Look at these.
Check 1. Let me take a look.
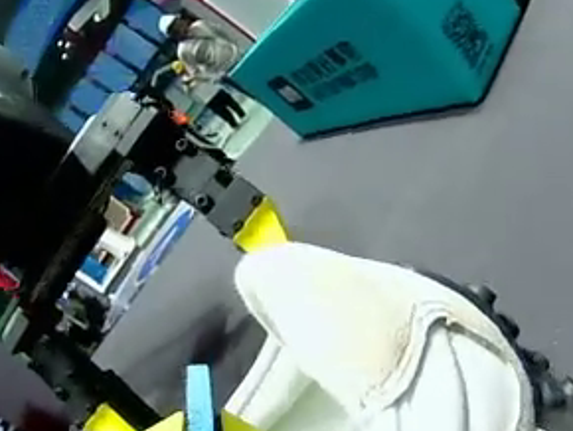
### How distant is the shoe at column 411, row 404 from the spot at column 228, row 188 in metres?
Approx. 0.103 m.

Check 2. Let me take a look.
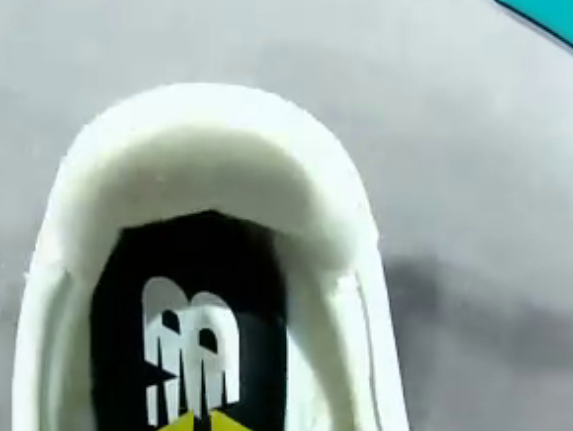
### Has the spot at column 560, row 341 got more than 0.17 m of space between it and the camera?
Yes.

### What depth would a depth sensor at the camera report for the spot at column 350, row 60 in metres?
Approx. 0.209 m.

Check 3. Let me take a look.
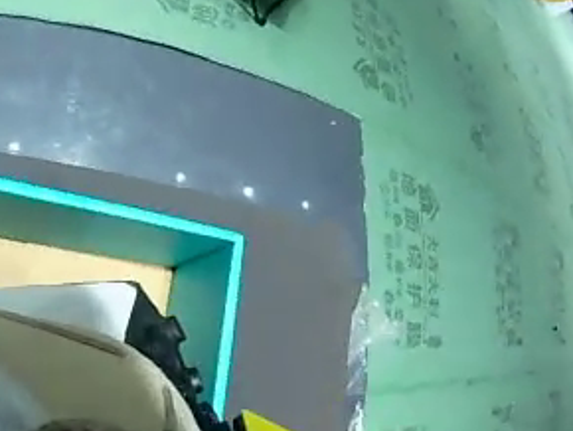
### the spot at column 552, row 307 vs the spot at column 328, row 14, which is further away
The spot at column 552, row 307.

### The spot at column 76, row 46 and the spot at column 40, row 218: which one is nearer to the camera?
The spot at column 40, row 218.

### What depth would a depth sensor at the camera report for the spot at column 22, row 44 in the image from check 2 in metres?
Approx. 0.164 m.

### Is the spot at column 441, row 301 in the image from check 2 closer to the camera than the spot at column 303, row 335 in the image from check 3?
Yes.

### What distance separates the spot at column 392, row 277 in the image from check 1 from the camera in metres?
Approx. 0.092 m.

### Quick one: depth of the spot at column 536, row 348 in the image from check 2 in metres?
Approx. 0.201 m.

